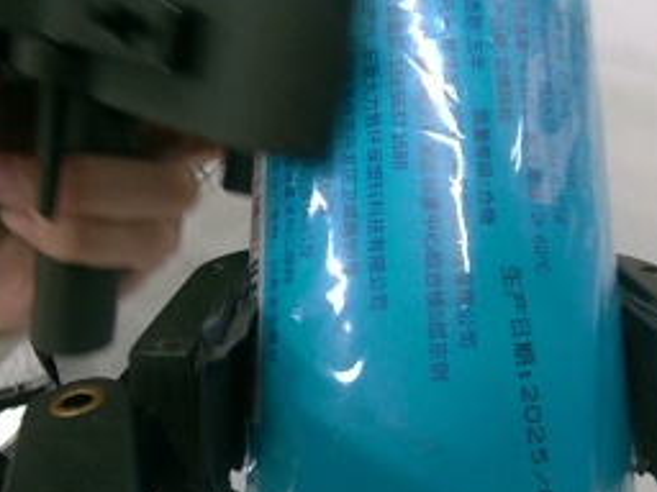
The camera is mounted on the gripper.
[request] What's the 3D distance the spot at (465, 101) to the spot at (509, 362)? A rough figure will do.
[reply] In the real scene, the spot at (465, 101) and the spot at (509, 362) are separated by 3 centimetres, point to point.
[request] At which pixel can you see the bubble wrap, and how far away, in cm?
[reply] I can't find the bubble wrap in this picture.
